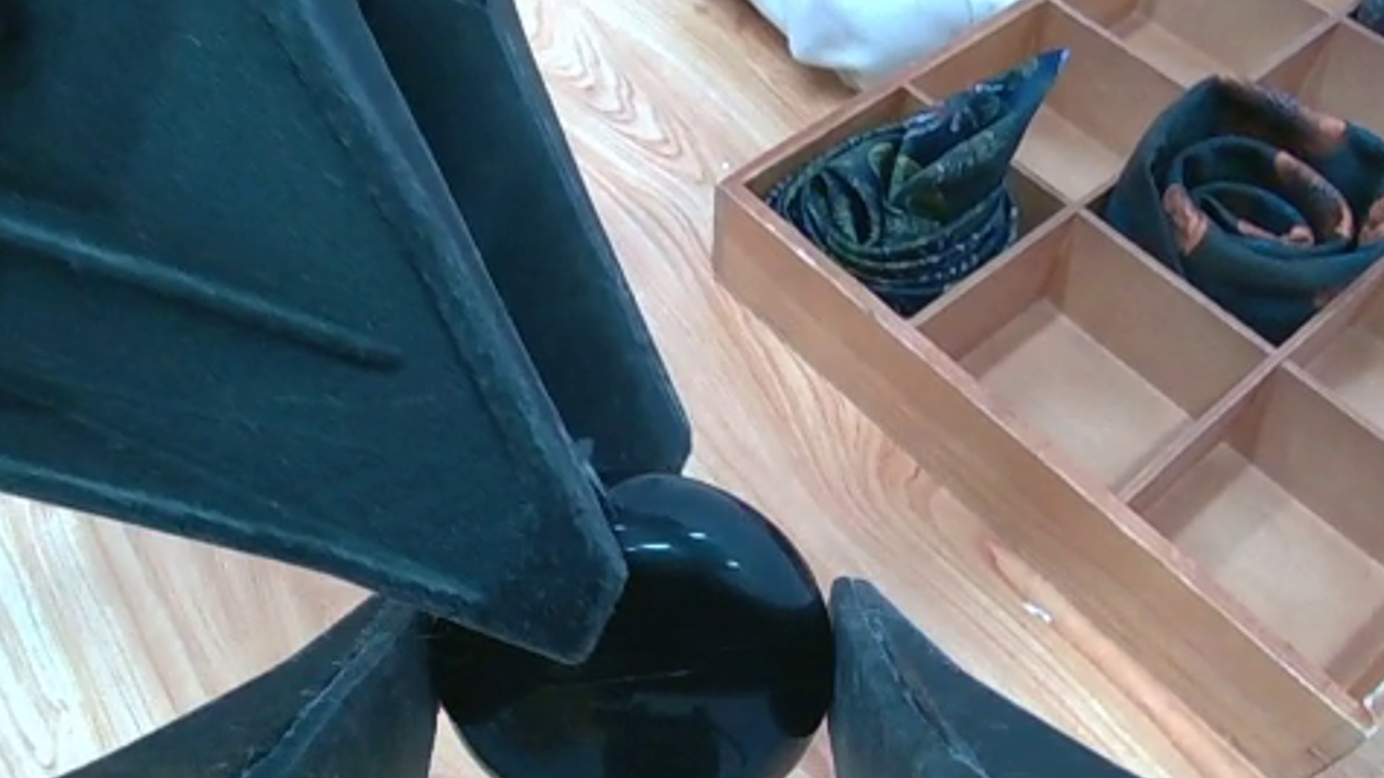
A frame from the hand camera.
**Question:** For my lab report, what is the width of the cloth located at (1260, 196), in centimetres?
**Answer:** 8.0 centimetres.

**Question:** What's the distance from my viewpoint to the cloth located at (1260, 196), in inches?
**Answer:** 15.5 inches.

